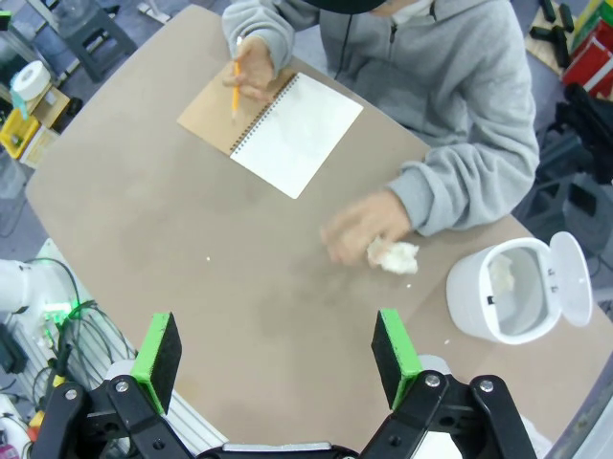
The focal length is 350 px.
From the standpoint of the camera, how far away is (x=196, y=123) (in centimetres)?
60.3

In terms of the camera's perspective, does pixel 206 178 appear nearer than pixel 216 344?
No

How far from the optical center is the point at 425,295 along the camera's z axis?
0.521 m

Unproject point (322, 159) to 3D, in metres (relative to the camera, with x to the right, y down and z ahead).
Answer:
(0.026, -0.130, 0.572)

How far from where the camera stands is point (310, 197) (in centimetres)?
56.2

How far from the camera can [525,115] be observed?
45.3 cm

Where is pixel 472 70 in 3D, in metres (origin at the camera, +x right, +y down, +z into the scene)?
(0.266, -0.267, 0.469)

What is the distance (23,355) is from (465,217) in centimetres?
110.4

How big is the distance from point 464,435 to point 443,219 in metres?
0.430

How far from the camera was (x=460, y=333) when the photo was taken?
1.658 feet

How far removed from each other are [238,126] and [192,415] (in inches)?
23.05

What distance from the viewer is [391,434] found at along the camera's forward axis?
74 millimetres

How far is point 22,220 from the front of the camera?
1.556 metres

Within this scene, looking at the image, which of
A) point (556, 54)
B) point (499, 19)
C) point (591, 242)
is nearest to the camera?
point (499, 19)

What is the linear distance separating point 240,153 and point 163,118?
0.188 m

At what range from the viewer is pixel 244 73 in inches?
19.60

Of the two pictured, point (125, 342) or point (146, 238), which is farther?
point (125, 342)

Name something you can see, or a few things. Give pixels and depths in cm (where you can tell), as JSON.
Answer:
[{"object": "open bin", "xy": [498, 297]}, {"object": "crumpled paper", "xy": [393, 256], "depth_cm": 49.9}]
